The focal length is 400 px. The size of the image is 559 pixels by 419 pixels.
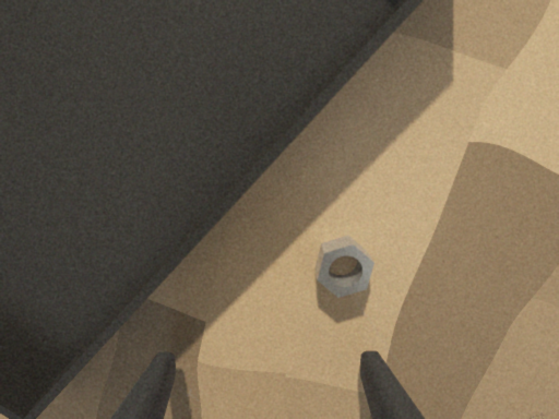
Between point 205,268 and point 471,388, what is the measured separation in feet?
0.35

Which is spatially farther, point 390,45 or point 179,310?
point 179,310

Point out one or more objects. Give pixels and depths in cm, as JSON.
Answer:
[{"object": "tray", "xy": [142, 150], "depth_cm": 11.9}, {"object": "nut", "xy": [351, 278], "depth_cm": 13.0}]

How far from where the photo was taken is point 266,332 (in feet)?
0.46

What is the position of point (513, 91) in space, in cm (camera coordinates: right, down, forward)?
(6.9, -3.5, 11.9)

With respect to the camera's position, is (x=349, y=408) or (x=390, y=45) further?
(x=349, y=408)

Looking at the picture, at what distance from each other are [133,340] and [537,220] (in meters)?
0.14

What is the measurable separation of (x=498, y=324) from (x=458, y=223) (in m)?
0.04

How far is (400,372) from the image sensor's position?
0.478 feet

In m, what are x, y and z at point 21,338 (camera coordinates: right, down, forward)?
(-0.088, 0.044, 0.137)

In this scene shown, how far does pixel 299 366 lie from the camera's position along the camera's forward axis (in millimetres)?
144

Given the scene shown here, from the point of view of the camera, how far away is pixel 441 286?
0.14 m

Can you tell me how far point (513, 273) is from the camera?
0.14m

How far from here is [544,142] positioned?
123 millimetres

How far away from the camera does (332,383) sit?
147 millimetres

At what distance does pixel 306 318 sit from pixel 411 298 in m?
0.04

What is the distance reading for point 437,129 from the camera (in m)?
0.12

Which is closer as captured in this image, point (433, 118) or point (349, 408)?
point (433, 118)
